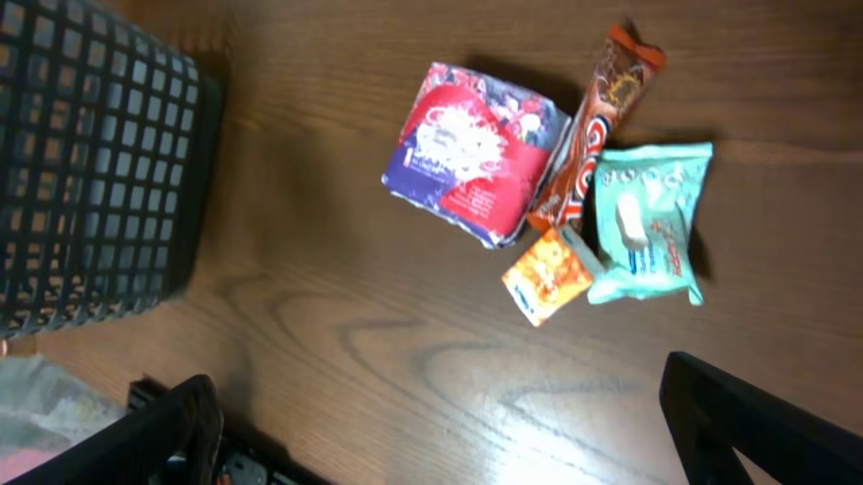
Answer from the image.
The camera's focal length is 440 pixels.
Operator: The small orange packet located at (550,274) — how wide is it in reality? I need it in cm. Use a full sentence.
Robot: Width-wise, the small orange packet located at (550,274) comes in at 5.0 centimeters.
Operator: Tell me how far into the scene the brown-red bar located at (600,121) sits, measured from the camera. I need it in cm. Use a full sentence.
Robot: In this image, the depth of the brown-red bar located at (600,121) is roughly 33.4 centimeters.
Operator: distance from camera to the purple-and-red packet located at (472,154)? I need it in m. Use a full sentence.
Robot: The depth of the purple-and-red packet located at (472,154) is 0.354 meters.
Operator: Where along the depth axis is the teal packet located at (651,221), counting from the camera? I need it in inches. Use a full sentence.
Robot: The teal packet located at (651,221) is at a depth of 12.3 inches.
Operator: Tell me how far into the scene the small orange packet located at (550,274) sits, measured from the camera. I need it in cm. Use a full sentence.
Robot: From the lens, the small orange packet located at (550,274) is about 33.3 centimeters away.
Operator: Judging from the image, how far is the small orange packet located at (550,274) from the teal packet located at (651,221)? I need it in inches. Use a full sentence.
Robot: A straight line from the small orange packet located at (550,274) to the teal packet located at (651,221) would be 3.2 inches long.
